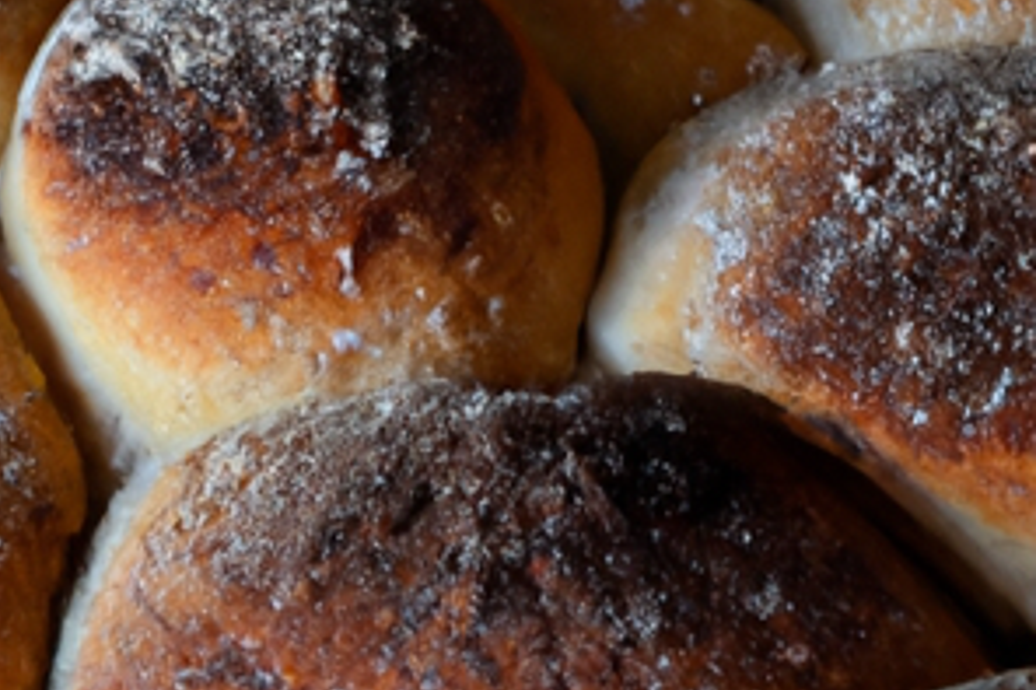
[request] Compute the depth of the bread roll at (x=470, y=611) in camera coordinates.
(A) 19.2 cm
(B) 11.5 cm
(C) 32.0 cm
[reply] C
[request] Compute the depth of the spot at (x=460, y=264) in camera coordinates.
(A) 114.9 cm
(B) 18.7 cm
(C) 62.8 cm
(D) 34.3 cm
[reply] D
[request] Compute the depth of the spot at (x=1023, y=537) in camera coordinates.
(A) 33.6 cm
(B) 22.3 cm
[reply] A
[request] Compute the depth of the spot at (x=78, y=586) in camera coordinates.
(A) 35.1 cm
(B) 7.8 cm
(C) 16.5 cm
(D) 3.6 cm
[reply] A
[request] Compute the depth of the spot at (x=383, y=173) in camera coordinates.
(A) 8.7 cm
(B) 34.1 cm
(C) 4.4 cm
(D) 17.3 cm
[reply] B
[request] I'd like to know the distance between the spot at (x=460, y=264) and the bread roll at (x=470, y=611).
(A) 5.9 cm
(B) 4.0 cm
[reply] B
